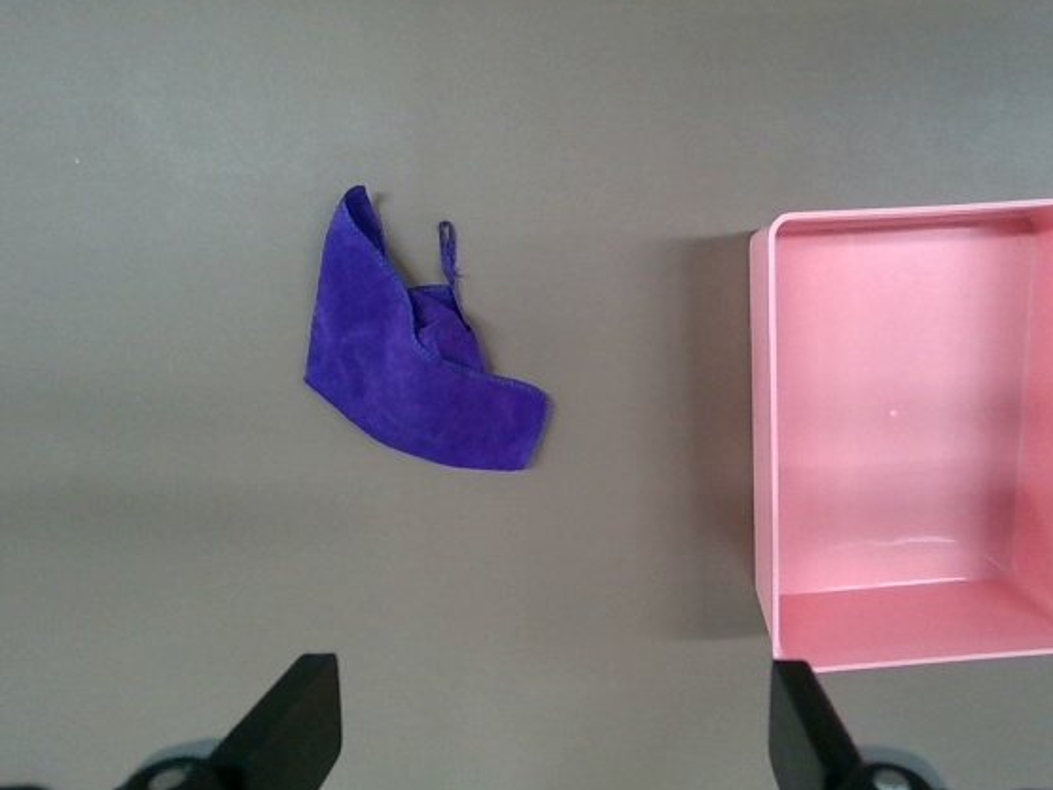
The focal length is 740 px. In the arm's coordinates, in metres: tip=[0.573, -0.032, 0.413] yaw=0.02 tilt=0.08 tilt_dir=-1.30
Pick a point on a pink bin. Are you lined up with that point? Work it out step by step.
Pink bin: pixel (762, 423)
Where the gripper would land: (580, 379)
Offset right in the image ≈ 0.131 m
Offset up in the image ≈ -0.027 m
Image right, in the arm's axes = (cos(yaw), sin(yaw)) = (cos(0.02), sin(0.02)) = (1.000, 0.020)
Image up, in the arm's axes = (-sin(yaw), cos(yaw)) = (-0.020, 1.000)
Move = offset right × image right + offset up × image up = 0.131 × (1.000, 0.020) + (-0.027) × (-0.020, 1.000) = (0.132, -0.024) m
Goal = tip + move = (0.573, -0.032) + (0.132, -0.024) = (0.705, -0.056) m
Length of the move = √(0.132² + (-0.024)²) = 0.134 m
Lined up (within 0.02 m)? 0.134 ≥ 0.02, so no
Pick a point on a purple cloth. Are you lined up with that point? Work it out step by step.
Purple cloth: pixel (415, 364)
Where the gripper would land: (580, 379)
Offset right in the image ≈ -0.121 m
Offset up in the image ≈ 0.016 m
Image right, in the arm's axes = (cos(yaw), sin(yaw)) = (cos(0.02), sin(0.02)) = (1.000, 0.020)
Image up, in the arm's axes = (-sin(yaw), cos(yaw)) = (-0.020, 1.000)
Move = offset right × image right + offset up × image up = -0.121 × (1.000, 0.020) + 0.016 × (-0.020, 1.000) = (-0.121, 0.014) m
Goal = tip + move = (0.573, -0.032) + (-0.121, 0.014) = (0.452, -0.018) m
Length of the move = √((-0.121)² + 0.014²) = 0.122 m
Lined up (within 0.02 m)? 0.122 ≥ 0.02, so no
